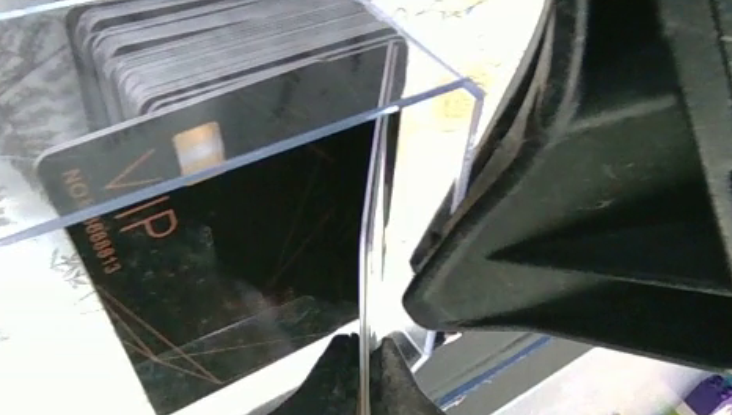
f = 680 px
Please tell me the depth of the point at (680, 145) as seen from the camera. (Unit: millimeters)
108 mm
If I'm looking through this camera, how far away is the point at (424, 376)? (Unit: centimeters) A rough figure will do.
34 cm
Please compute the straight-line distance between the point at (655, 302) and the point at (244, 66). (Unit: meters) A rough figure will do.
0.09 m
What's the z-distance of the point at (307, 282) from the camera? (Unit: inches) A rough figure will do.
6 in
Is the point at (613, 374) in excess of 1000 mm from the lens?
No
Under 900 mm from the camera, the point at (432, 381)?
Yes
